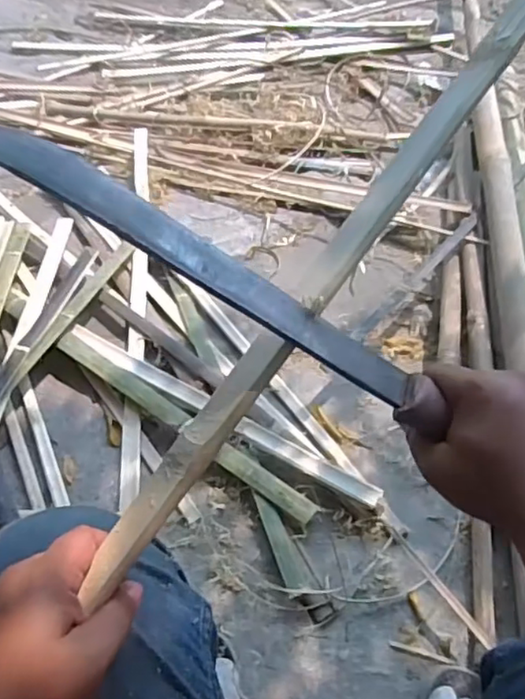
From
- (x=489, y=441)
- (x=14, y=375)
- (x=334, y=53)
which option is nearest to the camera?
(x=489, y=441)

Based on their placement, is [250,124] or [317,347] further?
[250,124]

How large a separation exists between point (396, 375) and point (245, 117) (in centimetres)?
121.1

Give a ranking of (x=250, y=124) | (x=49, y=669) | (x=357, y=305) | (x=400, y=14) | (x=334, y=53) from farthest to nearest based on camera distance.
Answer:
(x=400, y=14) > (x=334, y=53) > (x=250, y=124) > (x=357, y=305) > (x=49, y=669)

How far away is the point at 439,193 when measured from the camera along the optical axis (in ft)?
4.33

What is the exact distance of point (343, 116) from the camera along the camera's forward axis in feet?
4.83

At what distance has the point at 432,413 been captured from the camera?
15.16 inches

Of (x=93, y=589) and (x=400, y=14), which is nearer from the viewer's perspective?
(x=93, y=589)

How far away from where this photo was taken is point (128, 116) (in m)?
1.48

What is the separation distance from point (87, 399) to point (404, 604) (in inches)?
22.52

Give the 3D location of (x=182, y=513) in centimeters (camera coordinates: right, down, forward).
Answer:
(-11.2, 23.0, 87.3)

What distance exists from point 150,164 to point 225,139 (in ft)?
0.59

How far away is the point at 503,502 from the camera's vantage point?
1.161 feet

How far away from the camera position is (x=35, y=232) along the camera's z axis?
3.992ft

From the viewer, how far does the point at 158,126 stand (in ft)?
4.81

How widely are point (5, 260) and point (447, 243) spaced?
790 millimetres

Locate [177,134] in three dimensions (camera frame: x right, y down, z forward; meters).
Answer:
(-0.189, -0.480, 1.454)

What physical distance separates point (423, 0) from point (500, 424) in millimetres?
1873

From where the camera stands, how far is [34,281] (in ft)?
3.73

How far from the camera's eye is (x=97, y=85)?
1.58 meters

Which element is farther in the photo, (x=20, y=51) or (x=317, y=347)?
(x=20, y=51)

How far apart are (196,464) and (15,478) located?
0.61m

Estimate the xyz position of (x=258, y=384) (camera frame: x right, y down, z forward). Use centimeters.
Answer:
(-0.2, 2.2, 39.6)
